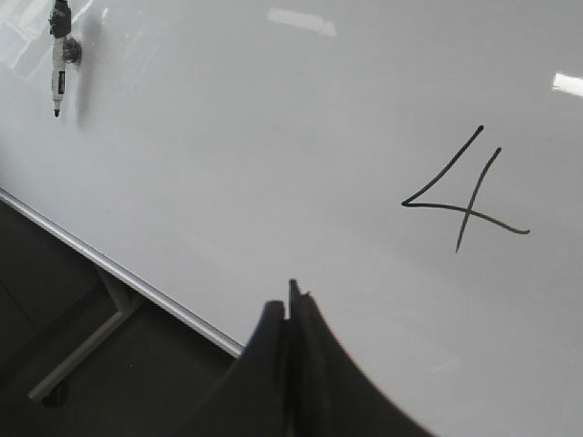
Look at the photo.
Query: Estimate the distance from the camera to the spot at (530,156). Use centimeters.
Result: 34.3 centimeters
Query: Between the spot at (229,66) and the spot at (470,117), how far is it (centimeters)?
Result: 23.5 centimeters
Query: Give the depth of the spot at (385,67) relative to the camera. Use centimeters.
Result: 38.6 centimeters
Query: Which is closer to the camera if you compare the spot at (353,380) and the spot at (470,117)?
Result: The spot at (353,380)
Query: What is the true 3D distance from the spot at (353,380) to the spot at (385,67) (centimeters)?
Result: 34.9 centimeters
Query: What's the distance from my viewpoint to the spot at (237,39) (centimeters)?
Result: 45.4 centimeters
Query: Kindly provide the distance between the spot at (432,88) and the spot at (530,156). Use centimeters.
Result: 8.8 centimeters
